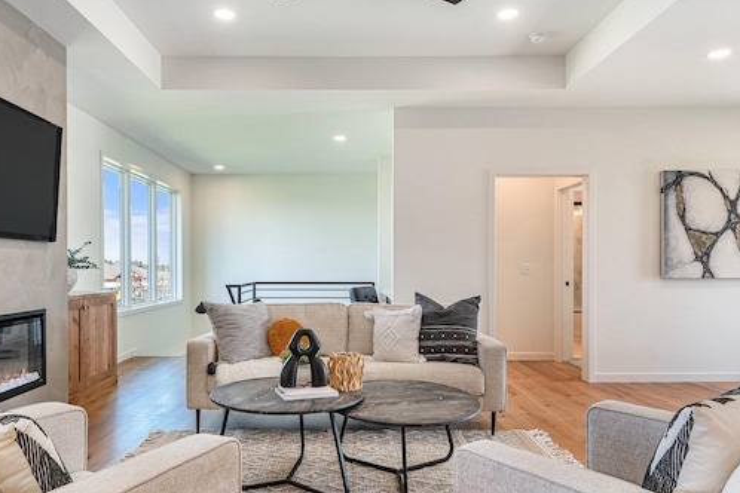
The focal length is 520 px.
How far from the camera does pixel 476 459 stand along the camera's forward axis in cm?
136

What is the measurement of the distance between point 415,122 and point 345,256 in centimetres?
405

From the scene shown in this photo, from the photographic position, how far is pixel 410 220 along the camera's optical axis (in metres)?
4.91

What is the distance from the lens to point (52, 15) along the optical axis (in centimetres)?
299

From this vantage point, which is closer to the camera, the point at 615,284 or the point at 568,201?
the point at 615,284

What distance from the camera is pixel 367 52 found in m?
4.36

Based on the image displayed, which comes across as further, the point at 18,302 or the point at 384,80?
the point at 384,80

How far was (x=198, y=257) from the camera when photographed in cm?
855

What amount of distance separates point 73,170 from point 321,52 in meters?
2.63

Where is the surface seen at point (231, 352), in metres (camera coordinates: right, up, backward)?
(-0.93, -0.71, -3.42)

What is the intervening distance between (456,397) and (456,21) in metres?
2.65

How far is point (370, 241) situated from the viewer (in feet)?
28.6

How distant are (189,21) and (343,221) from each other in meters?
5.20

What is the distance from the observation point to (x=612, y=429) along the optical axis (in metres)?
1.73

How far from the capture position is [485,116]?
4.98 metres

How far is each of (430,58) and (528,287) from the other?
2.85m

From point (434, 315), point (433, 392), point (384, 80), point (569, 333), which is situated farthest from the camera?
point (569, 333)

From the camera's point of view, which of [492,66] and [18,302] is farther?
[492,66]

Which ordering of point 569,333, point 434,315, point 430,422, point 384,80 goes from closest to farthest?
point 430,422 → point 434,315 → point 384,80 → point 569,333

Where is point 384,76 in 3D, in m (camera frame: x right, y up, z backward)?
(0.11, 1.42, -4.46)

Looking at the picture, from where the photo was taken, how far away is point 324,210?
8692 millimetres

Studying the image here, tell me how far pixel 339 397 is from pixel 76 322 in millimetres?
2849

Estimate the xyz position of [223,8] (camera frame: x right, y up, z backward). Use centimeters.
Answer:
(-99, 160, -351)
